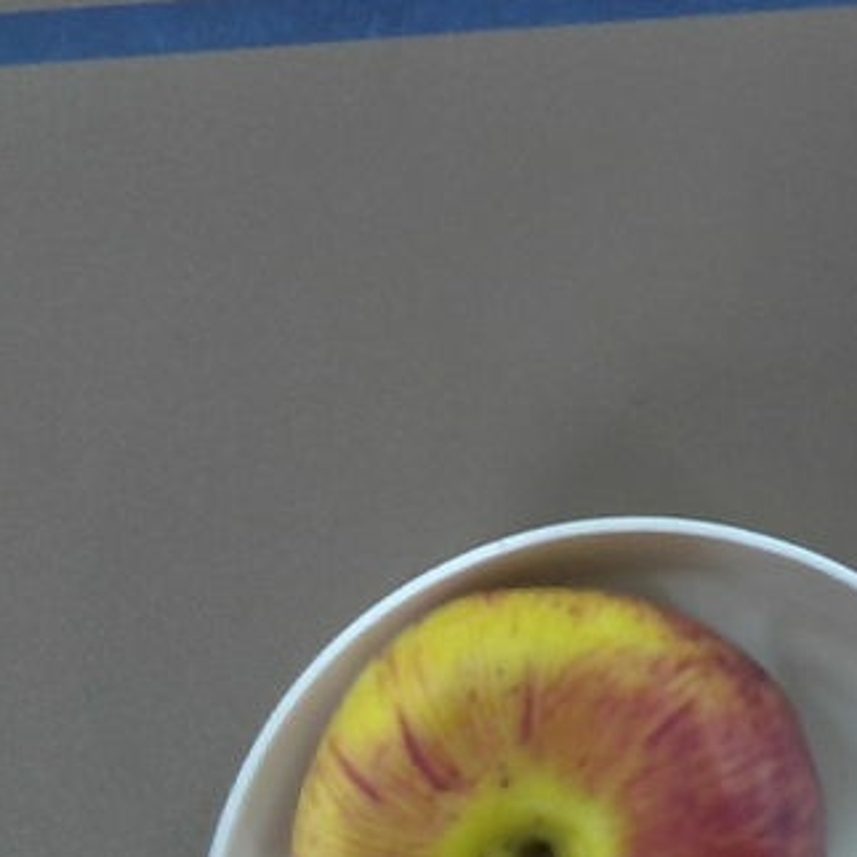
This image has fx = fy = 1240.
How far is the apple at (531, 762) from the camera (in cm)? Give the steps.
Actual size ≈ 6.7 cm
Edges: (312, 762), (813, 762)
Apparent size = 813 - 312 = 501 px
Distance from the camera = focal length · actual size / apparent size = 1240 · 6.7 / 501 = 16.6 cm
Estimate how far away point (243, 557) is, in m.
0.21
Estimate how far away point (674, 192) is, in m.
0.21
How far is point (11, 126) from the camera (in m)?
0.22
